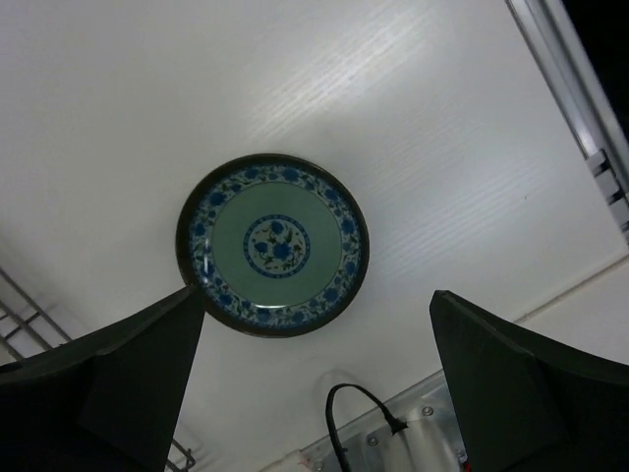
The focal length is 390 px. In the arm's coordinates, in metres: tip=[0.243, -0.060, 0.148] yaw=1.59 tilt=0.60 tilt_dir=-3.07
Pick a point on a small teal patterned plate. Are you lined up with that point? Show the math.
Small teal patterned plate: at (273, 238)
Going straight down, the gripper lands at: (322, 216)
Error right in the picture ≈ -0.039 m
Error up in the picture ≈ -0.018 m
Picture right, in the arm's axes = (cos(yaw), sin(yaw)) = (cos(1.59), sin(1.59)) = (-0.019, 1.000)
Picture up, in the arm's axes = (-sin(yaw), cos(yaw)) = (-1.000, -0.019)
Move = error right × picture right + error up × picture up = -0.039 × (-0.019, 1.000) + (-0.018) × (-1.000, -0.019) = (0.019, -0.039) m
Goal = tip + move = (0.243, -0.060) + (0.019, -0.039) = (0.262, -0.099) m
Distance to move = √(0.019² + (-0.039)²) = 0.043 m
Lined up (within 0.02 m)? 0.043 ≥ 0.02, so no
